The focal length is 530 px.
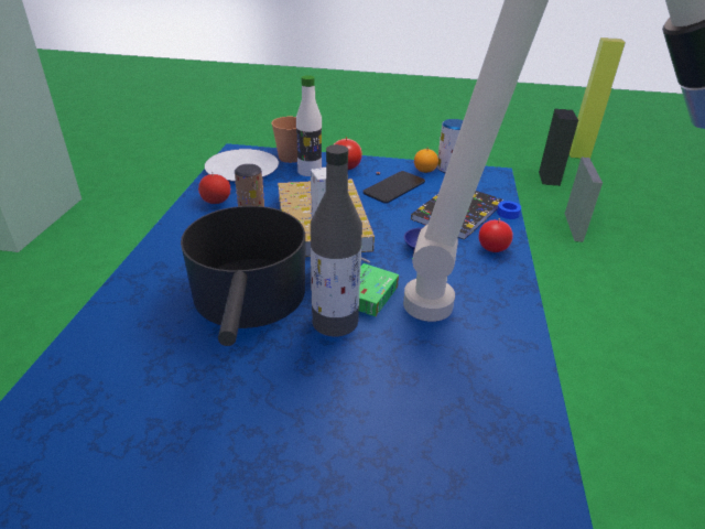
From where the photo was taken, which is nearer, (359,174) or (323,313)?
(323,313)

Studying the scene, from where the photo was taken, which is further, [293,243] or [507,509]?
[293,243]

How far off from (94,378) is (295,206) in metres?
0.518

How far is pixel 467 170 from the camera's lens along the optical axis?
73.5 centimetres

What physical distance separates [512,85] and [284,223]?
451 millimetres

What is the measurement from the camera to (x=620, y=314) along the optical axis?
2.366 m

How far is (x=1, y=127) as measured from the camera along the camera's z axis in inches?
95.95

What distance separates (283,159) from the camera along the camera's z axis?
53.97 inches

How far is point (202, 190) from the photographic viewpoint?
1.151 m

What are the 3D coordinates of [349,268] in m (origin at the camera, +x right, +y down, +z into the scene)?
(-0.004, 0.006, 0.778)

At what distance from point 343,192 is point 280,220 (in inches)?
9.92

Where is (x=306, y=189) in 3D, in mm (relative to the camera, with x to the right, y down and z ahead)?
(-101, -167, 1182)

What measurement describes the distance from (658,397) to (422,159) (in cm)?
139.5

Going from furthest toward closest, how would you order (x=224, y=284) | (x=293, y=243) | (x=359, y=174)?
(x=359, y=174), (x=293, y=243), (x=224, y=284)

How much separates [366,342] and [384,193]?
1.605 feet

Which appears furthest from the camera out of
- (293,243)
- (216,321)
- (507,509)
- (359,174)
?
(359,174)

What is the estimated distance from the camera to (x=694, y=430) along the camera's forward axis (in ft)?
6.110

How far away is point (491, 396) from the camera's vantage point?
2.483ft

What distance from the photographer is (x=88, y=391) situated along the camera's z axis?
2.440 feet

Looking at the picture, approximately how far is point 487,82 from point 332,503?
54.3 centimetres

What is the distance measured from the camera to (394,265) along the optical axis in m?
1.014

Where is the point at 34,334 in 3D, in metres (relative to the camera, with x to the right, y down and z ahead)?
(-1.290, 0.284, 2.163)

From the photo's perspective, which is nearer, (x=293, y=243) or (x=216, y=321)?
(x=216, y=321)
